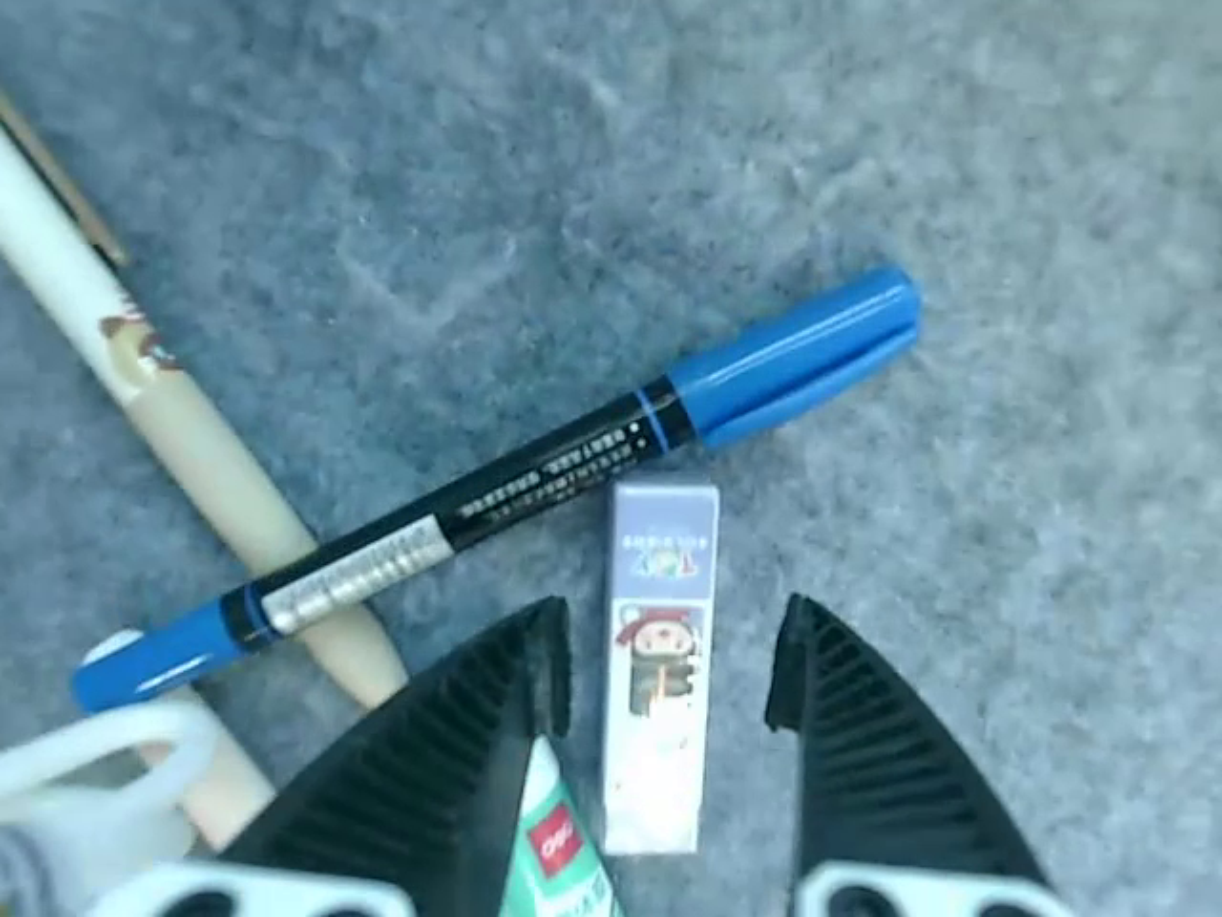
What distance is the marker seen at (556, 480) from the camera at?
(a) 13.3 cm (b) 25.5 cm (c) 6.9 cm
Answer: a
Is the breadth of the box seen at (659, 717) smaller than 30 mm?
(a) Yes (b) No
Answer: a
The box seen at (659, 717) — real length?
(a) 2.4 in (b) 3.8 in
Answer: a
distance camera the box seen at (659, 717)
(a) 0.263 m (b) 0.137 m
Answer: b
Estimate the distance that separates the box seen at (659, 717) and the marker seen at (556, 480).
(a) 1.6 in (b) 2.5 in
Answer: a
